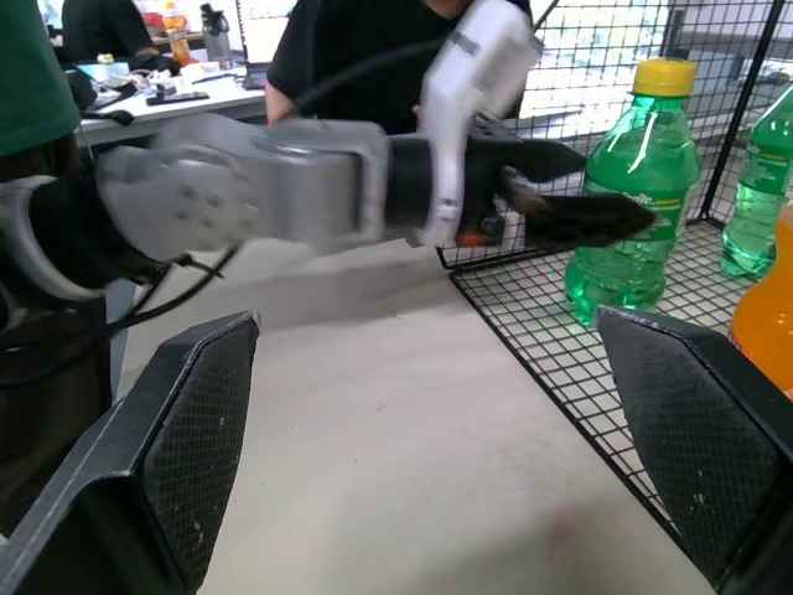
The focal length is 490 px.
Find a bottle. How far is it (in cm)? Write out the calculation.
Position in the image: (648, 161)
Opposite edges: (585, 177), (685, 208)
Size in the image = √((685 − 585)² + (208 − 177)²) = 105 px
True size ≈ 5.7 cm
Depth = focal length × true size ÷ size in the image = 490 × 5.7 ÷ 105 = 26.6 cm
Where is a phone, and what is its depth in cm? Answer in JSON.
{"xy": [164, 99], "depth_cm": 129.7}
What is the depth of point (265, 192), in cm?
22.7
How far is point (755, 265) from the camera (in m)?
0.349
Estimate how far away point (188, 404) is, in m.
0.068
